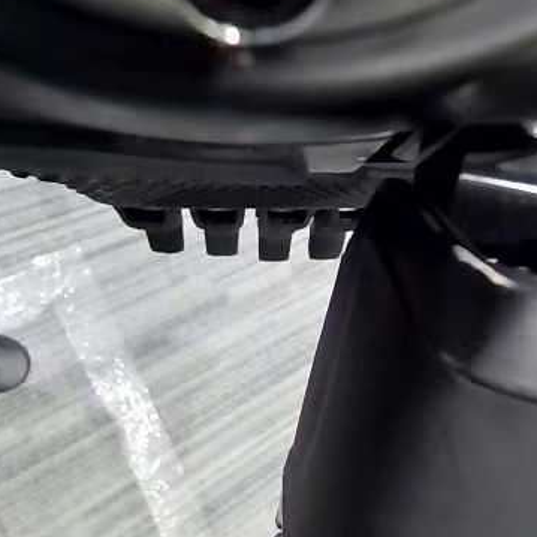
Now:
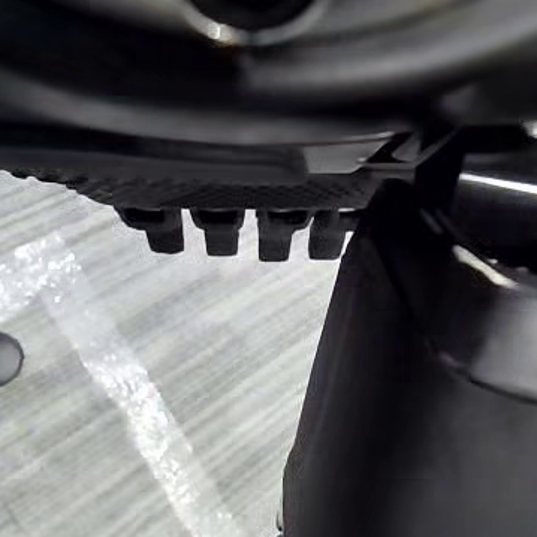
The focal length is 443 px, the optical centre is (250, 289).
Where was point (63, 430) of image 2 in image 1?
[60, 440]
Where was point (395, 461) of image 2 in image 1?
on the gripper
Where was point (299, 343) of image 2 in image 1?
[297, 372]
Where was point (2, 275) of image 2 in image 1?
[19, 282]
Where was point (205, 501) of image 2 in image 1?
[190, 525]
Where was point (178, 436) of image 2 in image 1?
[171, 456]
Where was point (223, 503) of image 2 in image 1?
[207, 528]
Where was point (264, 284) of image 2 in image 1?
[267, 313]
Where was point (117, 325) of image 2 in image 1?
[124, 341]
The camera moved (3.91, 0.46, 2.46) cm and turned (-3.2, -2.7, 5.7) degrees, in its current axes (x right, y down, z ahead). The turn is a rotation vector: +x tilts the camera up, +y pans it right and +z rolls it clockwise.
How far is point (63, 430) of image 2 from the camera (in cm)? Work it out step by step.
Match in image 1: (60, 440)
Lens distortion: small
Corrected for the turn = (60, 440) rotated by (3.2, 2.7, -5.7) degrees = (101, 427)
Parallax in x = 101 - 63 = 38 px
Pixels from centre = 101 - 250 = -149 px
Depth = (focal length × move right - pixels from centre × move ahead) / parallax = (443 × 3.91 - (-149) × 2.46) / 38 = (1732.13 - (-366.54)) / 38 = 2098.67 / 38 = 55.2 cm
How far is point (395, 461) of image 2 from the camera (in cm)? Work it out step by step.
Match in image 1: it moves with the camera, so can't triangulate
Estimated depth ≈ 5.3 cm
